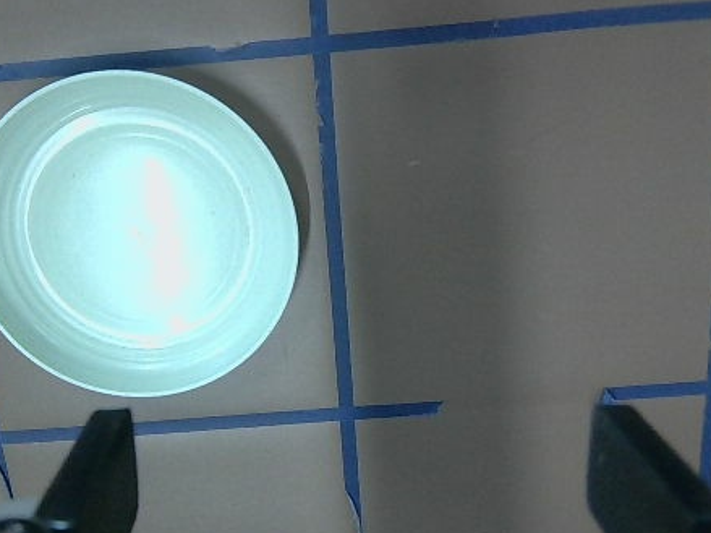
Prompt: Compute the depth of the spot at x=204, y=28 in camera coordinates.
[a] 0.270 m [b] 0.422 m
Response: b

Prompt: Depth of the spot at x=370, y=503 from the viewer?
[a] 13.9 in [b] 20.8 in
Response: b

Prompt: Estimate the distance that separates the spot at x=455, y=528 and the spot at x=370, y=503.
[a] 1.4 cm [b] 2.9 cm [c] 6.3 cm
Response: c

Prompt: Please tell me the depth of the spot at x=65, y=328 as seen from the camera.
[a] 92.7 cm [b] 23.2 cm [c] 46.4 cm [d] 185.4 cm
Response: c

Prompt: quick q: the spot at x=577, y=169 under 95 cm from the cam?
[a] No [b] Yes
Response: b

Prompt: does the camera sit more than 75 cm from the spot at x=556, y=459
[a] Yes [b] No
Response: b

